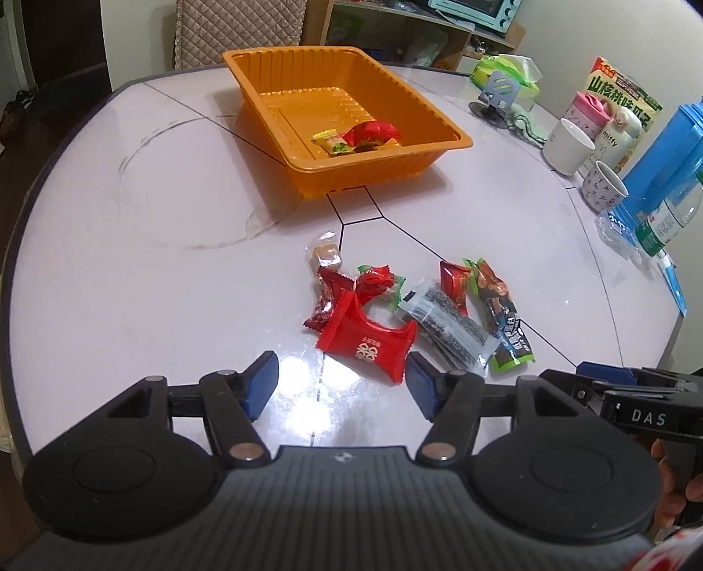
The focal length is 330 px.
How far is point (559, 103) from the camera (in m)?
0.999
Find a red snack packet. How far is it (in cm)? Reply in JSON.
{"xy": [333, 282], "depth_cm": 25.2}
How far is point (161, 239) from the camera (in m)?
0.259
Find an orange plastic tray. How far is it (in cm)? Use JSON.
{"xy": [301, 92], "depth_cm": 42.9}
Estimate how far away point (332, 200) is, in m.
0.323
